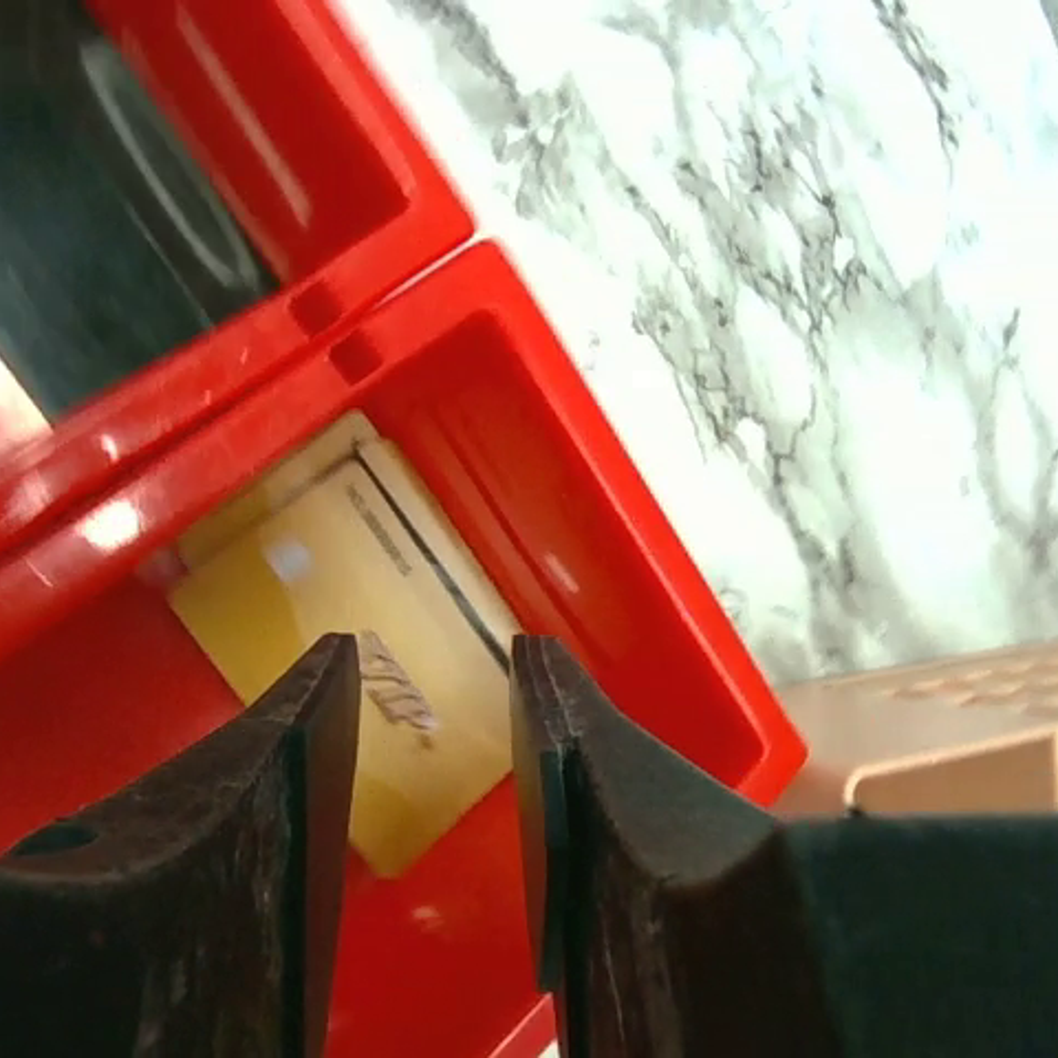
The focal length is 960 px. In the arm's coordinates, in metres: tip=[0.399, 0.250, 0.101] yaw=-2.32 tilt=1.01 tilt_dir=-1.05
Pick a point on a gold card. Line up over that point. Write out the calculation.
Gold card: pixel (340, 567)
Where the gripper would land: (293, 637)
Error right in the image: about 0.008 m
Error up in the image: about 0.016 m
Image right, in the arm's axes = (cos(yaw), sin(yaw)) = (cos(-2.32), sin(-2.32)) = (-0.681, -0.732)
Image up, in the arm's axes = (-sin(yaw), cos(yaw)) = (0.732, -0.681)
Move = error right * image right + error up * image up = 0.008 * (-0.681, -0.732) + 0.016 * (0.732, -0.681) = (0.006, -0.017) m
Goal = tip + move = (0.399, 0.250) + (0.006, -0.017) = (0.405, 0.233) m
Distance to move = sqrt(0.006^2 + (-0.017)^2) = 0.018 m
Lined up to begin with (within 0.02 m)? 0.018 < 0.02, so yes
